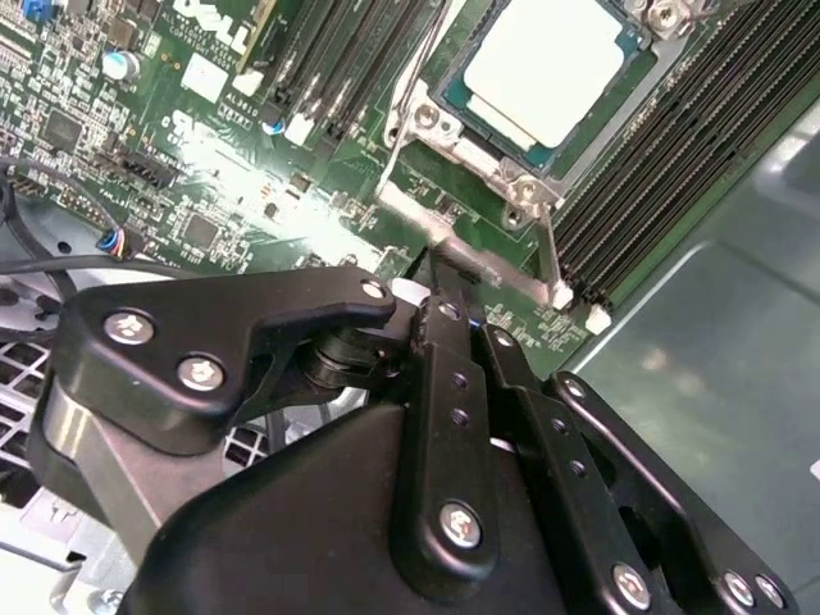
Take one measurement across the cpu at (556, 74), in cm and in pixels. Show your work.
True span ≈ 4.4 cm
Endpoints: (492, 27), (595, 103)
Span in pixels = √((595 - 492)² + (103 - 27)²) = 128 px
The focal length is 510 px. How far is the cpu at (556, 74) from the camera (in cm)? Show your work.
Distance = focal length × true span / span in pixels = 510 × 4.4 / 128 = 17.5 cm
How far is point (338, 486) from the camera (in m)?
0.070
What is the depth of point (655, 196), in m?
0.196
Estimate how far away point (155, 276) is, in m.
0.222
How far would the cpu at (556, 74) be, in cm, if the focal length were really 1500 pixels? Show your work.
Distance = focal length × true span / span in pixels = 1500 × 4.4 / 128 = 51.6 cm
